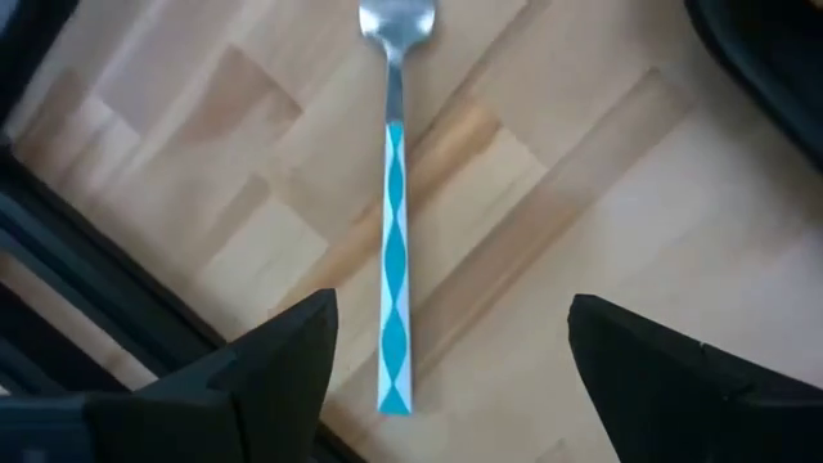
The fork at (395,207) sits 6 centimeters from the gripper's fingertips.
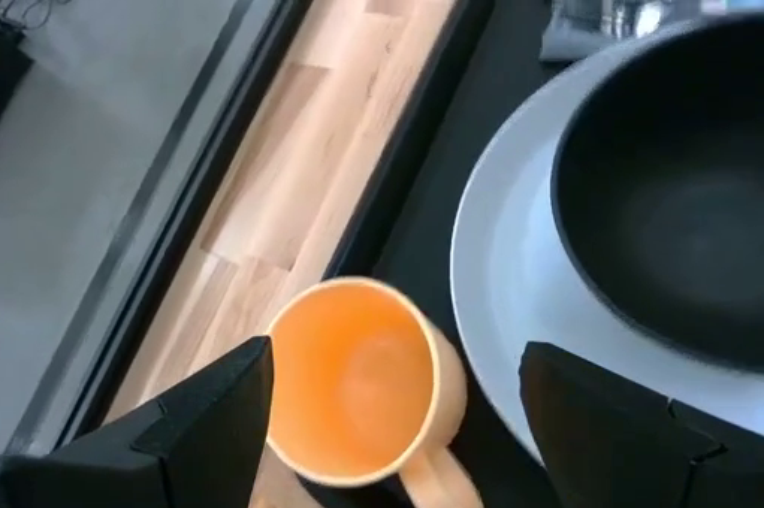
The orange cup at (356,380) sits 17 centimeters from the gripper's fingertips.
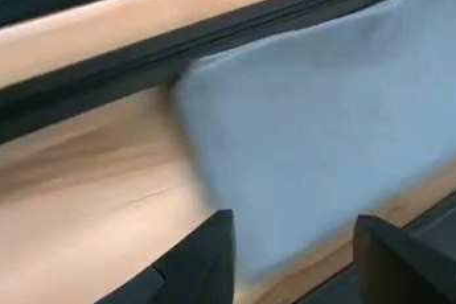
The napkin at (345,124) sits 14 centimeters from the gripper's fingertips.
